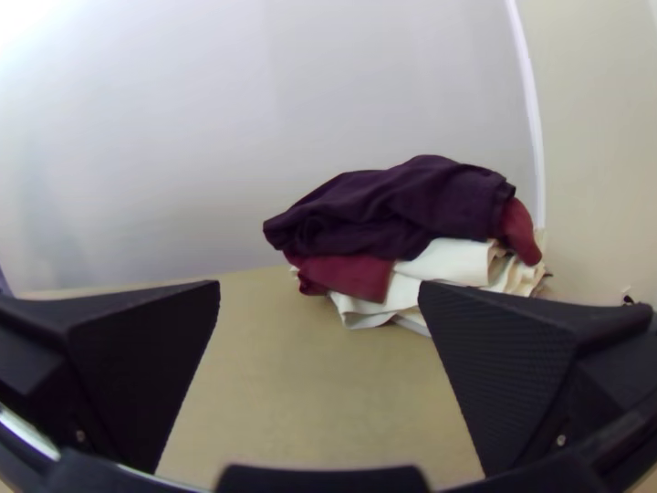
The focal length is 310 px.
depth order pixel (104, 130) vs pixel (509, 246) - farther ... Pixel (104, 130).
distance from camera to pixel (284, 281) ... 50 cm.
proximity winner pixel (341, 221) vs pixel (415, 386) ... Pixel (415, 386).
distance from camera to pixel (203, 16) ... 48 cm.
